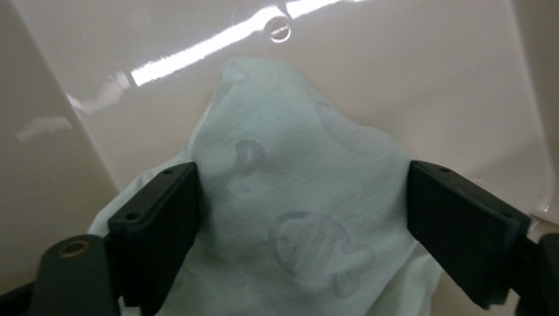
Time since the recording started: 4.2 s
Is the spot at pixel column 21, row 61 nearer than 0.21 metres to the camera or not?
Yes.
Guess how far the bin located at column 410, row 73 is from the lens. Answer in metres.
0.113 metres.
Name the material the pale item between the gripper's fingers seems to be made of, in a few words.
Soft woven or knitted fabric
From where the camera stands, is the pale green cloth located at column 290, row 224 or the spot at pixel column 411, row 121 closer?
The pale green cloth located at column 290, row 224.
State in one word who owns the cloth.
Unknown
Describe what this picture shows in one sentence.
Two black gripper fingers are on either side of a pale green patterned cloth in a glossy, light-coloured bin.
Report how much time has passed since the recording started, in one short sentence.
4.2 seconds have passed since the recording started.
